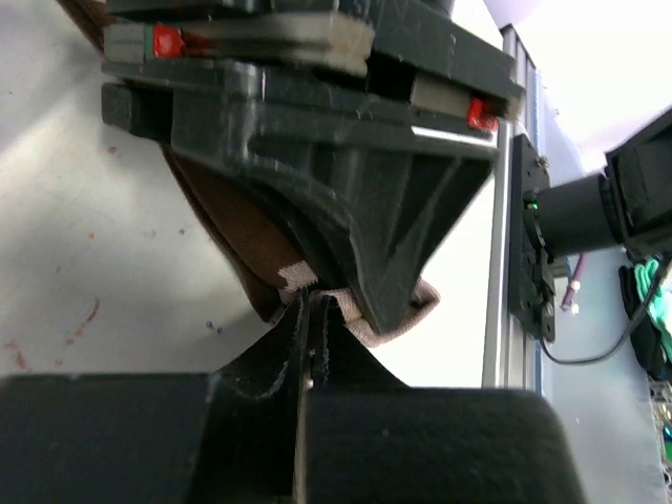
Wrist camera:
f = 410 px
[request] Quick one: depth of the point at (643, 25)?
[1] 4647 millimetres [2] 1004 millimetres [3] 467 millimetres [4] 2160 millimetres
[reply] 3
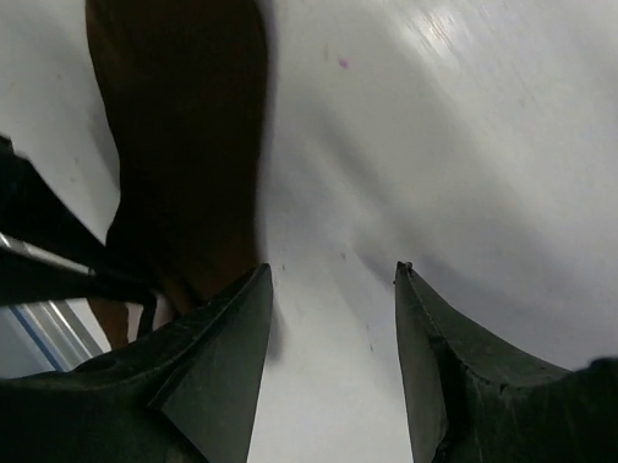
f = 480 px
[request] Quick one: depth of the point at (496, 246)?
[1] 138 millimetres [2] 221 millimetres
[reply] 1
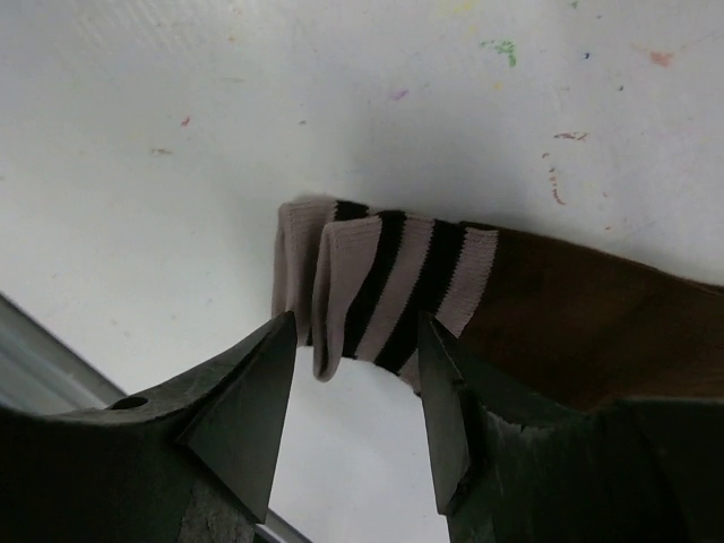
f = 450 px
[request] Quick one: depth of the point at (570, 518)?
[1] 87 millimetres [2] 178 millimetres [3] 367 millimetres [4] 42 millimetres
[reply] 4
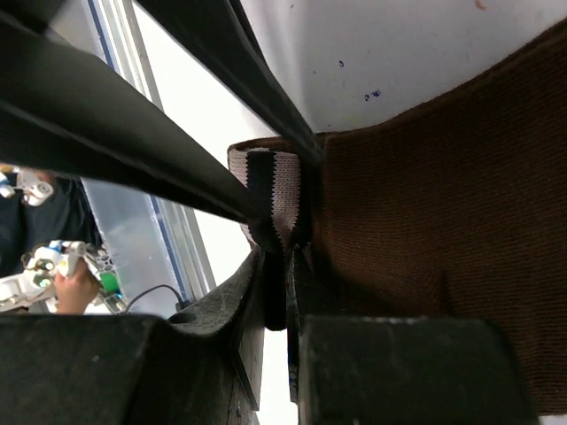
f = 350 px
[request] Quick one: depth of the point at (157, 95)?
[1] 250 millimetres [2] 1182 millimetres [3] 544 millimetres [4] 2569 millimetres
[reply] 1
